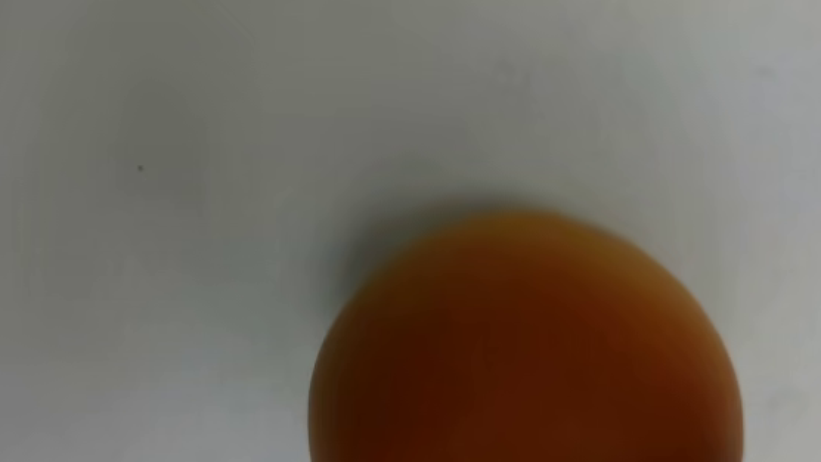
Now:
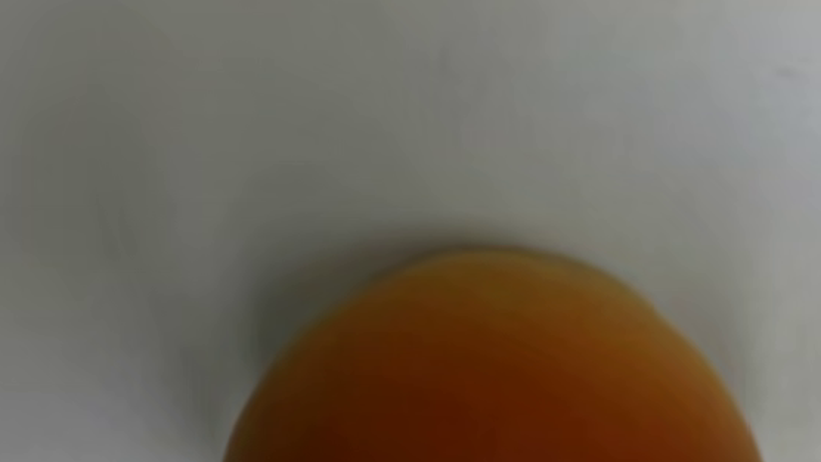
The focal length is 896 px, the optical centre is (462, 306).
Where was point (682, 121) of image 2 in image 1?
[685, 96]
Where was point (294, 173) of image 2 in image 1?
[377, 131]
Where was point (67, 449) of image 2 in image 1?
[174, 360]
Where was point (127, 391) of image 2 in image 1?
[229, 311]
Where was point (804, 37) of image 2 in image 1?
[779, 32]
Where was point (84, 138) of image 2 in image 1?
[215, 97]
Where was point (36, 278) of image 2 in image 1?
[164, 212]
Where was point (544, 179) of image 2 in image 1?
[574, 140]
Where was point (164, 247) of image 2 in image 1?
[270, 189]
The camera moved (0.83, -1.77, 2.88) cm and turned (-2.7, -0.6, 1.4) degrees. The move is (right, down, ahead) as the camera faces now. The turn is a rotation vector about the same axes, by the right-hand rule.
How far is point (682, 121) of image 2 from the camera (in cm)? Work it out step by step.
In image 1: (685, 96)
Lens distortion: small
Corrected for the turn = (685, 96) rotated by (2.7, 0.6, -1.4) degrees = (692, 45)
Shift in y = 45 - 121 = -76 px
Pixels from centre = 45 - 306 = -261 px
Depth = (focal length · move down - pixels from centre · move ahead) / shift = (896 · (-1.77) - (-261) · 2.88) / (-76) = (-1585.92 - (-751.68)) / (-76) = -834.24 / (-76) = 11.0 cm
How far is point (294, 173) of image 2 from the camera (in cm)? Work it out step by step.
In image 1: (377, 131)
Lens distortion: small
Corrected for the turn = (377, 131) rotated by (2.7, 0.6, -1.4) degrees = (381, 89)
Shift in x = 381 - 294 = 87 px
Pixels from centre = 381 - 462 = -81 px
Depth = (focal length · move right - pixels from centre · move ahead) / shift = (896 · 0.83 - (-81) · 2.88) / 87 = (743.68 - (-233.28)) / 87 = 976.96 / 87 = 11.2 cm
